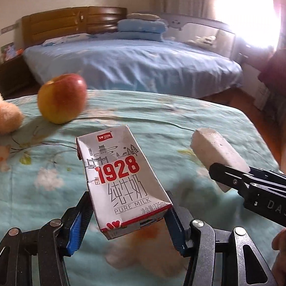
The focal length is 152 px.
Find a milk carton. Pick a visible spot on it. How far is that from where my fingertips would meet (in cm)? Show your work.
Where the fingertips would meet: pixel (125, 195), depth ≈ 13.1 cm
Milk carton: pixel (124, 181), depth ≈ 10.0 cm
Ahead = object depth - fingertip depth = 10.0 - 13.1 = -3.1 cm
Right of the fingertips ≈ -0.1 cm
Down from the fingertips ≈ -1.8 cm
Straight-line distance = √(ahead² + right² + down²) = √((-3.1)² + (-0.1)² + (-1.8)²) = 3.6 cm
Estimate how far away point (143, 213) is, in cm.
8.6
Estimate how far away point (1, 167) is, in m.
0.178
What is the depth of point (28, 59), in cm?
105.0
